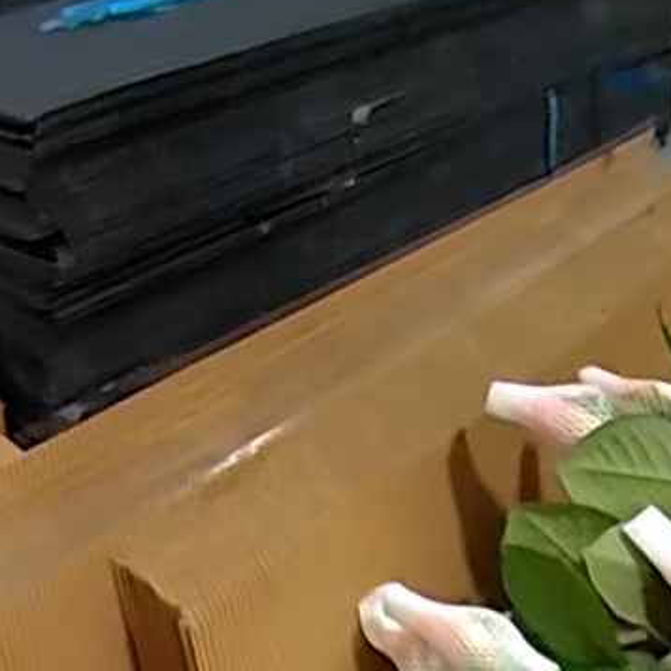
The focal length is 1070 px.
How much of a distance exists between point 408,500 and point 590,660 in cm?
12.4

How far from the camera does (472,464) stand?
0.570m

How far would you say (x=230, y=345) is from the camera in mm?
553

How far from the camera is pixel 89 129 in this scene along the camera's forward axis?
44.8 cm

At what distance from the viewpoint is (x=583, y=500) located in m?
0.487

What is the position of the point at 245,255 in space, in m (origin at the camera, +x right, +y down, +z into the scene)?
(-0.047, -0.042, 0.560)

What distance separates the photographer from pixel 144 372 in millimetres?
526

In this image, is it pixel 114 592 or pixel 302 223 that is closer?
pixel 114 592

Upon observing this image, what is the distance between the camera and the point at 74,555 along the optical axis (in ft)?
1.581

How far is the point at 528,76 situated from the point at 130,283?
307 mm

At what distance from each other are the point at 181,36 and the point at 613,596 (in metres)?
0.385

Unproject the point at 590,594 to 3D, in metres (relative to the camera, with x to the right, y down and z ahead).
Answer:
(0.108, 0.110, 0.473)

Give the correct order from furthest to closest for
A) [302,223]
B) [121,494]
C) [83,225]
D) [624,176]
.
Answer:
[624,176] → [302,223] → [121,494] → [83,225]

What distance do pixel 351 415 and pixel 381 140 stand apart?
15.4 centimetres

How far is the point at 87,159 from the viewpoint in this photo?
0.453m

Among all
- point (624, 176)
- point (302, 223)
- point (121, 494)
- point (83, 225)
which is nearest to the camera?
point (83, 225)

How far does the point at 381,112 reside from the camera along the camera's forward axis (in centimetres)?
58.9

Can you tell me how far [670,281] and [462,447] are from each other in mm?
249

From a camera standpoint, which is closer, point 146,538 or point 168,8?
point 146,538

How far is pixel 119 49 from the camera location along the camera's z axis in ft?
1.988

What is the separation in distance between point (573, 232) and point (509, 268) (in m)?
0.068

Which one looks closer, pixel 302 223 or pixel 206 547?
pixel 206 547

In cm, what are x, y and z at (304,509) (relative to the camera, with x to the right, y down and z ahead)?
(-1.6, 8.6, 53.9)
